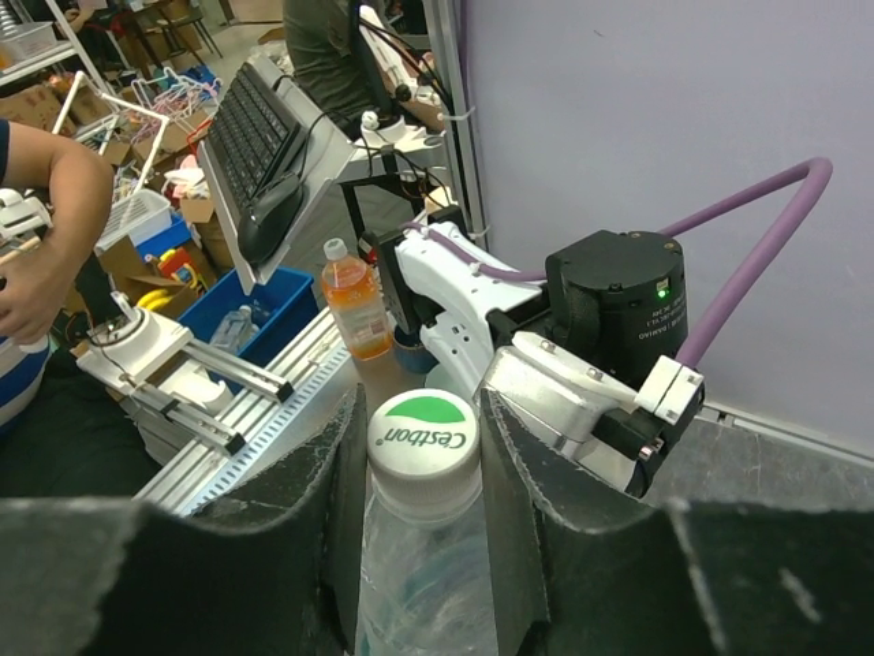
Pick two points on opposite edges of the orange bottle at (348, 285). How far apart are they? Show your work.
True size ≈ 20.0 cm
Endpoints: (330, 241), (379, 356)
Size in the image = √((379 − 330)² + (356 − 241)²) = 125 px
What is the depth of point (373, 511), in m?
0.150
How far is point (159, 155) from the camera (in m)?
2.900
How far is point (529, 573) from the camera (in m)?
0.080
